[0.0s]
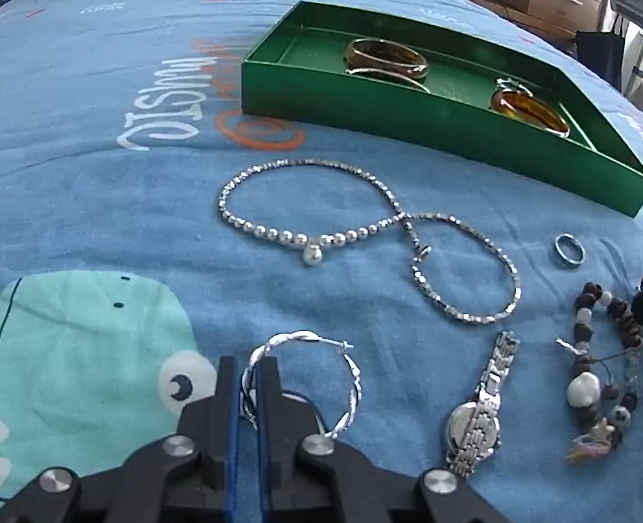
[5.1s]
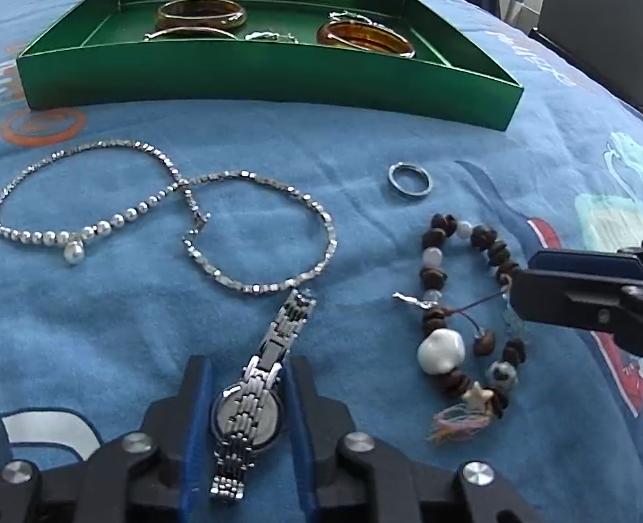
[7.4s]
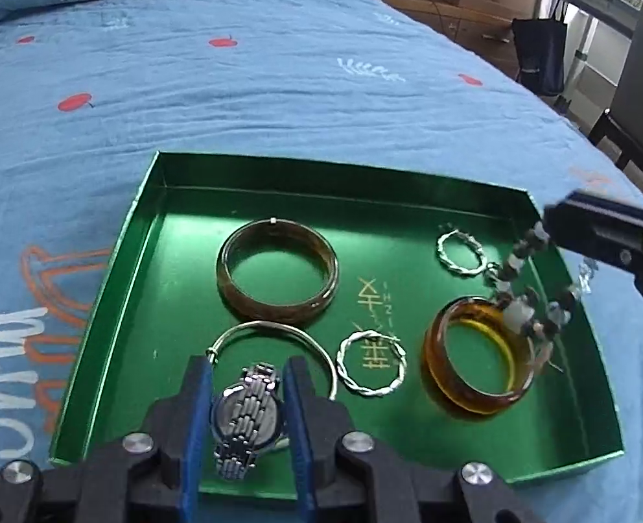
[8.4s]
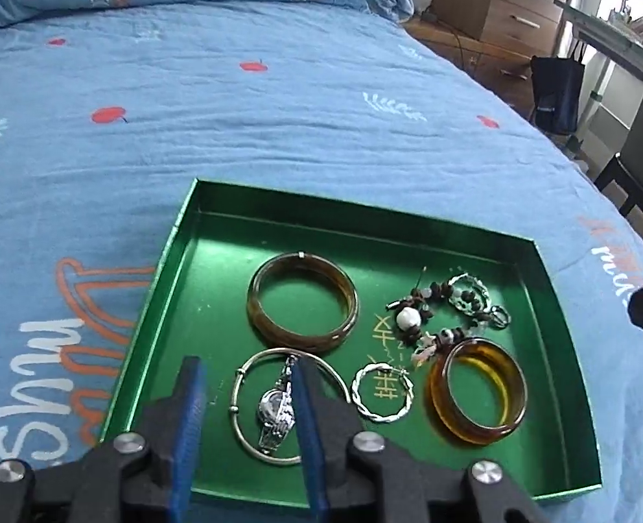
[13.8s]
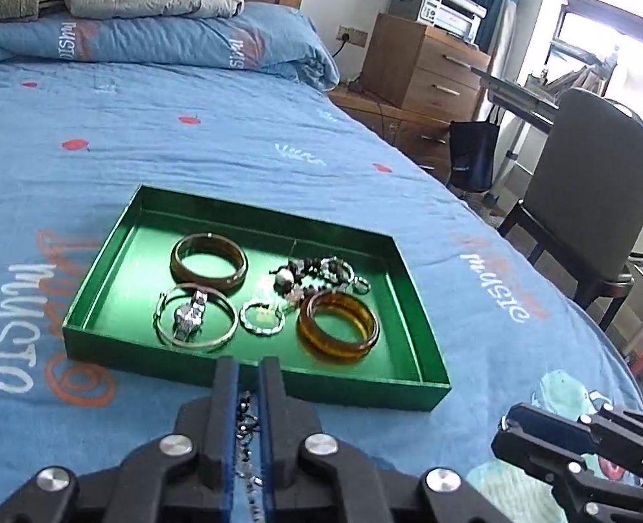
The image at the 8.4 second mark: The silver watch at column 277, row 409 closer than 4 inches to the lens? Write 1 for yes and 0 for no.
0
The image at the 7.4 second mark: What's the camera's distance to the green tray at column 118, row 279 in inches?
7.9
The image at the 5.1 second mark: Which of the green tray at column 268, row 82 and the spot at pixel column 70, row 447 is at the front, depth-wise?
spot at pixel column 70, row 447
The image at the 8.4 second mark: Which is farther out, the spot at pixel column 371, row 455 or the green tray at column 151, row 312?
green tray at column 151, row 312
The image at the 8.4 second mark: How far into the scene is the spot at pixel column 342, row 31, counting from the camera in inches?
32.5
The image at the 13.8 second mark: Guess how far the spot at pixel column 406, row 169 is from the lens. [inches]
33.1
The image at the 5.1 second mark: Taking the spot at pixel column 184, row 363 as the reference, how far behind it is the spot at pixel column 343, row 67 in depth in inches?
3.1
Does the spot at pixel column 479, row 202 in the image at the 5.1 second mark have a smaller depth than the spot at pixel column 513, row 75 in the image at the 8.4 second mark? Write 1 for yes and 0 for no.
1
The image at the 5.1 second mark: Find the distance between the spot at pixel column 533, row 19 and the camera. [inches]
57.7
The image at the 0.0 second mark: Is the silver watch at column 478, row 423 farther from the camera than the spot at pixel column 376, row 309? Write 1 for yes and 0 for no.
0
